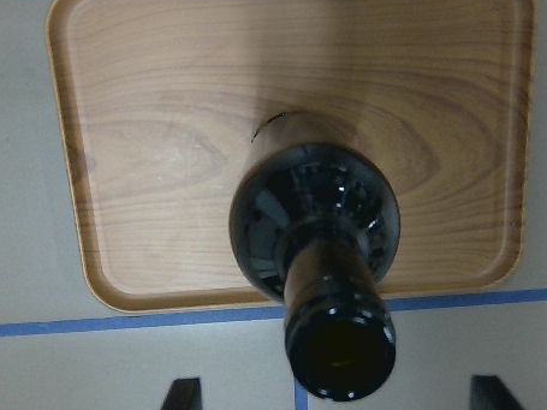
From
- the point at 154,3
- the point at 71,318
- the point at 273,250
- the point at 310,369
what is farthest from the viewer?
the point at 71,318

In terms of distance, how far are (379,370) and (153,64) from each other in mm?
270

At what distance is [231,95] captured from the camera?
36.7 cm

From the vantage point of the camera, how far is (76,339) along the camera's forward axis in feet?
1.37

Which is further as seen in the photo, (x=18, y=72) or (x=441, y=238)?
(x=441, y=238)

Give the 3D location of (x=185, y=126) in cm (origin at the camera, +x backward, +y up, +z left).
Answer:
(-37.2, 5.2, 5.8)

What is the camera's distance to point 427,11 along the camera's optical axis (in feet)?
1.16

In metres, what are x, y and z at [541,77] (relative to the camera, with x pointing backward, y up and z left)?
(-0.368, 0.086, -0.181)

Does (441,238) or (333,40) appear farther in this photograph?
(441,238)

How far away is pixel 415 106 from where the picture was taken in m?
0.37

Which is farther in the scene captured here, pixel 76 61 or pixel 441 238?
pixel 441 238

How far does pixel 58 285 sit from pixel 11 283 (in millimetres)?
33

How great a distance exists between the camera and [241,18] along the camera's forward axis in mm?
353

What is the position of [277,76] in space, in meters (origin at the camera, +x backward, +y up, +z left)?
(-0.364, 0.084, -0.002)

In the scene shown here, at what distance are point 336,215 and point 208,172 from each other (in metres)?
0.19

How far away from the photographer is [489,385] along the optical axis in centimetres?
14.2

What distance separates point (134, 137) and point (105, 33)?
0.07 m

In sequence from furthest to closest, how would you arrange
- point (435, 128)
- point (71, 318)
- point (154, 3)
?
point (71, 318) > point (435, 128) > point (154, 3)

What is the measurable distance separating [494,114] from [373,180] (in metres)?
0.19

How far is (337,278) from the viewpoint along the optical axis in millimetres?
162

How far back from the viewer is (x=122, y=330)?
41.5cm

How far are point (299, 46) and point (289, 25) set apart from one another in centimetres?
1.4

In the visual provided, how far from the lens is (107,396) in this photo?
43.1 centimetres
